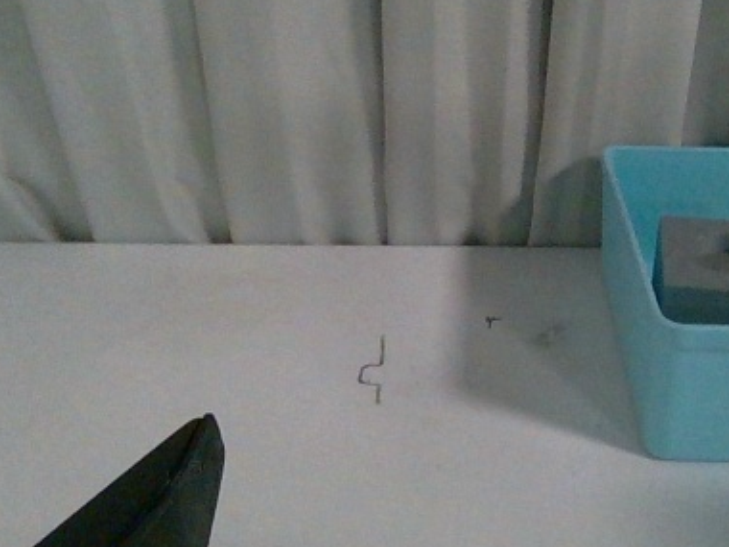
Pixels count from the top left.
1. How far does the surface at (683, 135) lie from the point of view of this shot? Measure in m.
0.584 m
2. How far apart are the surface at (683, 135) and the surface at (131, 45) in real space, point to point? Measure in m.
0.426 m
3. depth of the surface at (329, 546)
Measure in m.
0.407 m
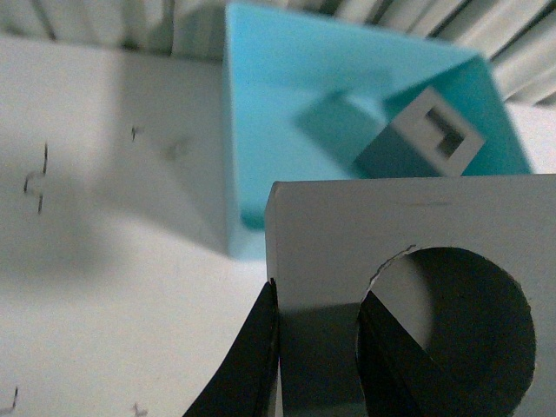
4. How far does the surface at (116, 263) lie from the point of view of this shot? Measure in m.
0.297 m
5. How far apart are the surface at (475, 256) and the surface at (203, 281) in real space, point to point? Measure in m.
0.252 m
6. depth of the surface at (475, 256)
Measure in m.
0.095 m
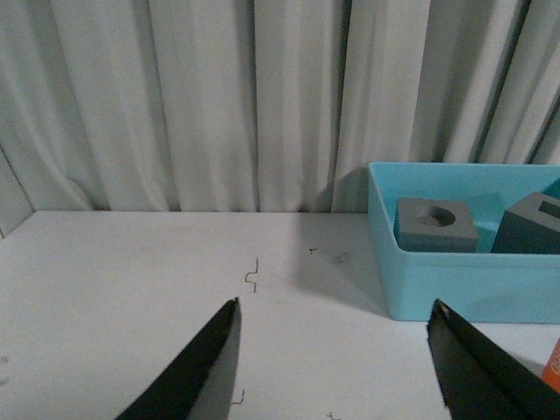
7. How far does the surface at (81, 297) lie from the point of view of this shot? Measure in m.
0.492 m
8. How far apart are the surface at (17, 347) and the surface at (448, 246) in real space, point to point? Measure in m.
0.498 m
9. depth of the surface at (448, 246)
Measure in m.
0.449 m
